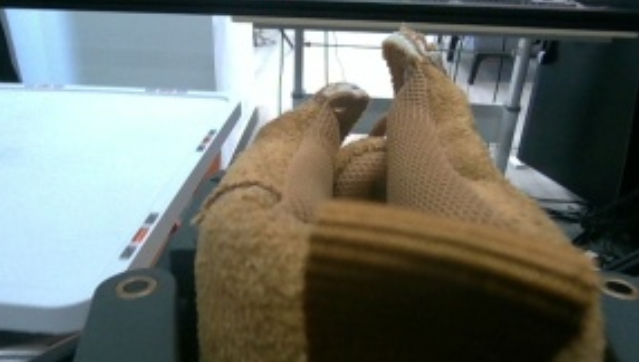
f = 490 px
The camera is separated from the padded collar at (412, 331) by 0.057 m.
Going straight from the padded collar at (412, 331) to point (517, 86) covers 1.696 m.
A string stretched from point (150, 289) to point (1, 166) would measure 0.256 m.
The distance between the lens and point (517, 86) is 1.596 m.
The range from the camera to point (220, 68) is 1.692 m.
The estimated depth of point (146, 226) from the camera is 0.219 m.
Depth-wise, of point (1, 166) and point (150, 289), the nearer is point (150, 289).
